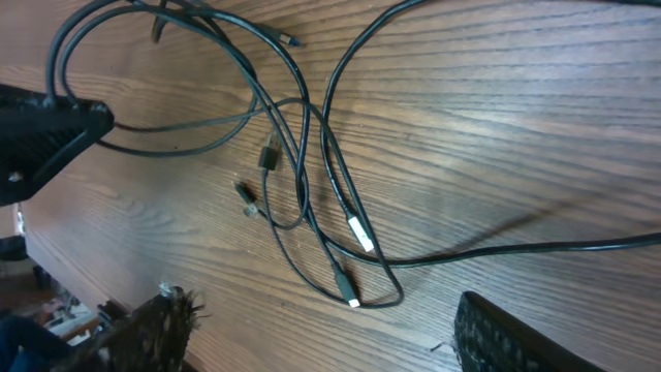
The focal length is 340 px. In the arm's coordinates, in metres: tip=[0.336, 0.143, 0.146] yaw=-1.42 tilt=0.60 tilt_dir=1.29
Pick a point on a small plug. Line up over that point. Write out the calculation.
Small plug: at (345, 284)
Going straight down, the gripper lands at: (451, 199)
Offset right in the picture: about -0.078 m
Offset up in the picture: about -0.082 m
Picture right, in the arm's axes = (cos(yaw), sin(yaw)) = (cos(-1.42), sin(-1.42)) = (0.150, -0.989)
Picture up, in the arm's axes = (-sin(yaw), cos(yaw)) = (0.989, 0.150)
Move = offset right * picture right + offset up * picture up = -0.078 * (0.150, -0.989) + (-0.082) * (0.989, 0.150) = (-0.093, 0.065) m
Goal = tip + move = (0.336, 0.143) + (-0.093, 0.065) = (0.243, 0.208) m
Distance to move = sqrt((-0.093)^2 + 0.065^2) = 0.113 m
Lined up to begin with (within 0.02 m)? 0.113 >= 0.02, so no
